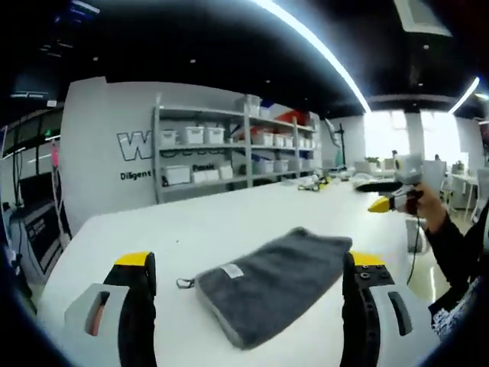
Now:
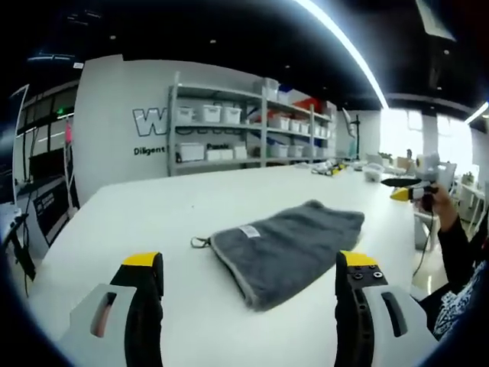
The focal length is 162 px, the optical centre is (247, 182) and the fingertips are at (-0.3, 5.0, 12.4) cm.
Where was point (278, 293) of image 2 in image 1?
[262, 333]
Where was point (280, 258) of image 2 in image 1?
[264, 299]
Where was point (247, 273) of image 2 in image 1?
[231, 318]
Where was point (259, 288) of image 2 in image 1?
[243, 331]
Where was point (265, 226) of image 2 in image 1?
[248, 264]
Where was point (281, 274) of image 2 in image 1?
[265, 315]
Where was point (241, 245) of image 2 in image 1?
[223, 288]
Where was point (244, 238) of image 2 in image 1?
[227, 280]
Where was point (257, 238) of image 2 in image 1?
[240, 279]
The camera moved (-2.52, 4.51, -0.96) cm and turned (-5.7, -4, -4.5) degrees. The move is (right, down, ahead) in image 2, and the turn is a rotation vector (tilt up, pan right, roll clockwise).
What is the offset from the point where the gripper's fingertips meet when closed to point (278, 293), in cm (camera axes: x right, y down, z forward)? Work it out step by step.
Match in image 1: (262, 333)
Lens distortion: too large to triangulate
Depth by eye ≈ 16.9 cm
Right of the camera ≈ 4.0 cm
Down from the camera ≈ 14.1 cm
Offset = (right, down, depth) − fingertips = (4.0, 14.1, 16.9) − (-0.3, 5.0, 12.4) = (4.3, 9.1, 4.5) cm
Would the fingertips close on that exact spot? no
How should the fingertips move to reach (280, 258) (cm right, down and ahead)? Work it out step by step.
Match in image 1: (264, 299)
Lens distortion: too large to triangulate
Depth by eye ≈ 23.1 cm
Right of the camera ≈ 5.3 cm
Down from the camera ≈ 12.0 cm
Offset = (right, down, depth) − fingertips = (5.3, 12.0, 23.1) − (-0.3, 5.0, 12.4) = (5.6, 7.0, 10.7) cm
Would the fingertips close on that exact spot? no
